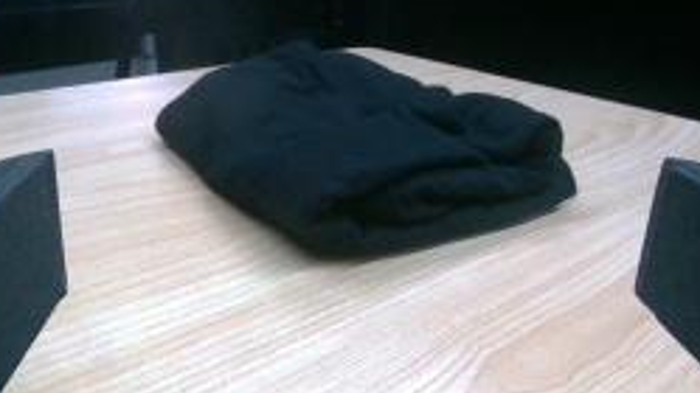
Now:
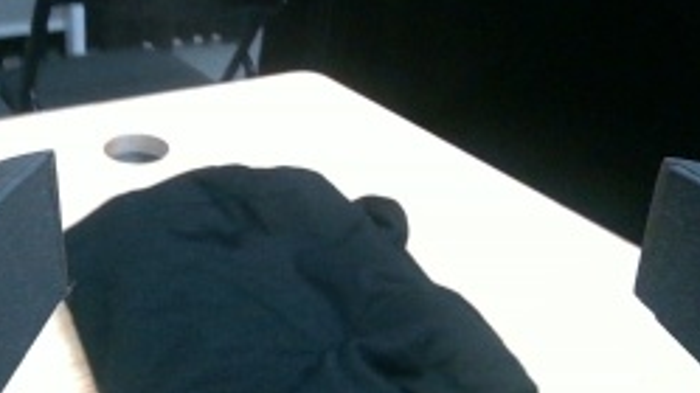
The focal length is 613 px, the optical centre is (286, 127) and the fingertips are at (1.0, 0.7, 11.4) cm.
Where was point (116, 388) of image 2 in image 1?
[217, 160]
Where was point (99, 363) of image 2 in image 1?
[203, 159]
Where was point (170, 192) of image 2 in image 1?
[251, 64]
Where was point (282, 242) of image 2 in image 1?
[345, 97]
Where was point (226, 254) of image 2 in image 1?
[300, 98]
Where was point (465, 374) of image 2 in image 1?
[498, 123]
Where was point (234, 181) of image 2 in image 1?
[302, 53]
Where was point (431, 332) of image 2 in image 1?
[469, 102]
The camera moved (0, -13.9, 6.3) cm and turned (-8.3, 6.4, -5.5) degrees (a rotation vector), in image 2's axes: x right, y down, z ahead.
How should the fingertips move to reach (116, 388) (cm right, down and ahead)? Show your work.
Same point in image 1: (217, 160)
Lens distortion: small
Corrected for the turn = (217, 160) rotated by (8.3, -6.4, 5.5) degrees = (147, 61)
Parallax in y = 61 - 388 = -327 px
Pixels from centre = 61 - 127 = -66 px
Depth = (focal length * move down - pixels from centre * move ahead) / parallax = (613 * (-13.9) - (-66) * 6.3) / (-327) = (-8520.7 - (-415.8)) / (-327) = -8104.9 / (-327) = 24.8 cm
Right of the camera = (x - centre x) * depth / focal length = (116 - 286) * 24.8 / 613 = -6.9 cm
Down from the camera = (y - centre y) * depth / focal length = (388 - 127) * 24.8 / 613 = 10.6 cm
Offset = (right, down, depth) - fingertips = (-6.9, 10.6, 24.8) - (1.0, 0.7, 11.4) = (-7.9, 9.9, 13.4) cm
Between the fingers? no
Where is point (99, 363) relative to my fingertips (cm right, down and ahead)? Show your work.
Same point in image 1: (203, 159)
Lens distortion: small
Corrected for the turn = (203, 159) rotated by (8.3, -6.4, 5.5) degrees = (133, 58)
Parallax in y = 58 - 363 = -305 px
Pixels from centre = 58 - 127 = -69 px
Depth = (focal length * move down - pixels from centre * move ahead) / parallax = (613 * (-13.9) - (-69) * 6.3) / (-305) = (-8520.7 - (-434.7)) / (-305) = -8086 / (-305) = 26.5 cm
Right of the camera ≈ -8.2 cm
Down from the camera ≈ 10.3 cm
Offset = (right, down, depth) - fingertips = (-8.2, 10.3, 26.5) - (1.0, 0.7, 11.4) = (-9.2, 9.6, 15.1) cm
Between the fingers? no
